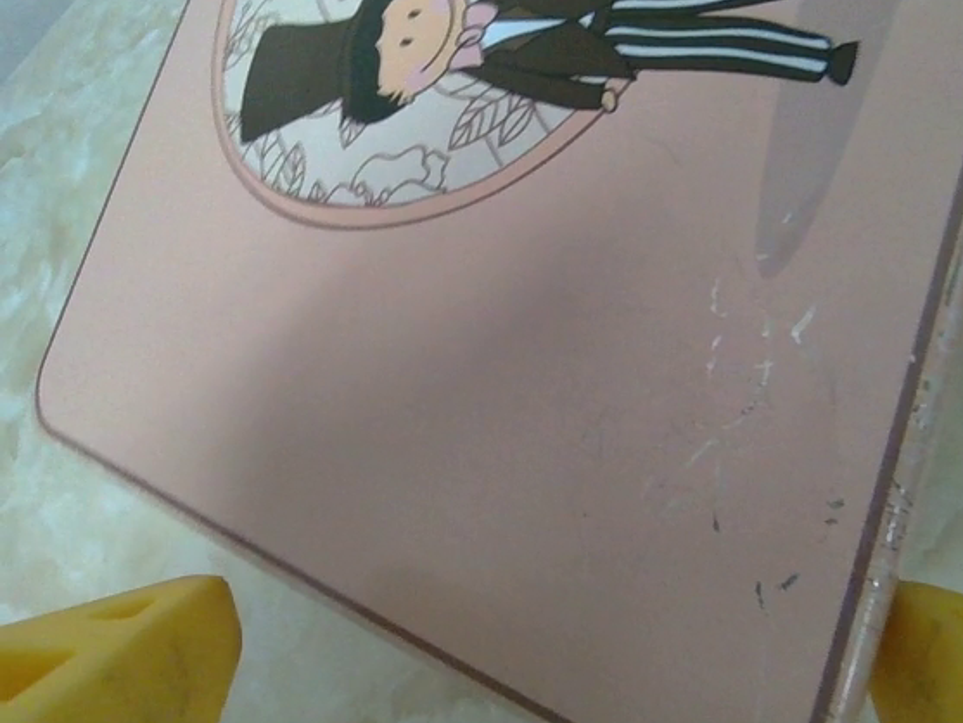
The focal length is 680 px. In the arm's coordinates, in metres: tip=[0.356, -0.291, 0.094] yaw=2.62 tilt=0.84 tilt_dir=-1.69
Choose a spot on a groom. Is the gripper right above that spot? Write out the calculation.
Groom: pixel (605, 14)
Going straight down, the gripper lands at: (547, 615)
Gap right in the image: about 0.013 m
Gap up in the image: about 0.089 m
Image right, in the arm's axes = (cos(yaw), sin(yaw)) = (cos(2.62), sin(2.62)) = (-0.867, 0.498)
Image up, in the arm's axes = (-sin(yaw), cos(yaw)) = (-0.498, -0.867)
Move = gap right * image right + gap up * image up = 0.013 * (-0.867, 0.498) + 0.089 * (-0.498, -0.867) = (-0.056, -0.071) m
Goal = tip + move = (0.356, -0.291) + (-0.056, -0.071) = (0.300, -0.362) m
Length of the move = sqrt((-0.056)^2 + (-0.071)^2) = 0.090 m
Lined up (within 0.02 m)? 0.090 >= 0.02, so no
